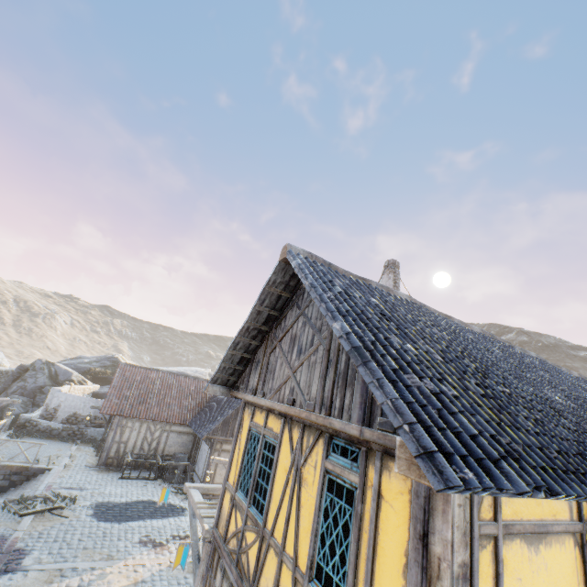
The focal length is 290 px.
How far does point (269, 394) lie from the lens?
591cm

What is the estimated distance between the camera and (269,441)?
5824mm

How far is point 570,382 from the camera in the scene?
8.30m

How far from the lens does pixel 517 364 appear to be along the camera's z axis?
22.0ft

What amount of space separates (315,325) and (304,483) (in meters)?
2.47

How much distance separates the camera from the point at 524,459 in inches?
103

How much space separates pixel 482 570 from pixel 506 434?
1224 mm

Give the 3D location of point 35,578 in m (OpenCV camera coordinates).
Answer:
(-7.33, 8.08, 8.33)

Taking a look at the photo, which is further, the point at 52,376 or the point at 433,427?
the point at 52,376

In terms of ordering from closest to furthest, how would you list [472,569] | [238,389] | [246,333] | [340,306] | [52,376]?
[472,569] → [340,306] → [246,333] → [238,389] → [52,376]

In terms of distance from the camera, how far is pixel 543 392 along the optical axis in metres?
5.37

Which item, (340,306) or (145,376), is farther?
(145,376)

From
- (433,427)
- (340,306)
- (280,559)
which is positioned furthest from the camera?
(280,559)

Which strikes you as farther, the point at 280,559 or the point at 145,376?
the point at 145,376

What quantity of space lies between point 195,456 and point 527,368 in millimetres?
19138

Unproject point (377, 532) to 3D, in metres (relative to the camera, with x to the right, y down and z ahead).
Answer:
(0.91, 2.58, 3.17)

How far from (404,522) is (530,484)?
4.23 feet

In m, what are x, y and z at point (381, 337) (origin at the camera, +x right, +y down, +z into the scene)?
(1.08, 0.54, 3.63)

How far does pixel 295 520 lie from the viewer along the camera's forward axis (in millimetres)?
4340

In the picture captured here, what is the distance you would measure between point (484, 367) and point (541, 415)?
0.98 metres

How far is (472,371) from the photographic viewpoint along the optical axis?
4.36 meters

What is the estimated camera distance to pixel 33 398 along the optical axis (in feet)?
91.1

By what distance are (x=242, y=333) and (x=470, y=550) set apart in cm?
523
